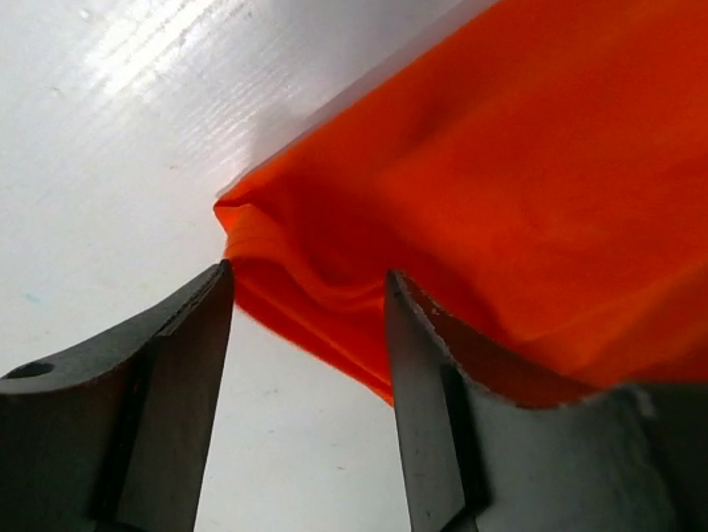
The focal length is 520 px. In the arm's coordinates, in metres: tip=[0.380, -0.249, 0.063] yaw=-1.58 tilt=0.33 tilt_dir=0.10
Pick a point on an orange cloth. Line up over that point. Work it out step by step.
Orange cloth: at (552, 170)
Where the gripper would land: (318, 195)
Error right in the image ≈ 0.082 m
Error up in the image ≈ 0.013 m
Image right, in the arm's axes = (cos(yaw), sin(yaw)) = (cos(-1.58), sin(-1.58)) = (-0.009, -1.000)
Image up, in the arm's axes = (-sin(yaw), cos(yaw)) = (1.000, -0.009)
Move = error right · image right + error up · image up = 0.082 · (-0.009, -1.000) + 0.013 · (1.000, -0.009) = (0.012, -0.082) m
New position = tip + move = (0.380, -0.249) + (0.012, -0.082) = (0.392, -0.331) m
Length of the move = √(0.012² + (-0.082)²) = 0.083 m
Lined up before moving (within 0.02 m)? 0.083 ≥ 0.02, so no
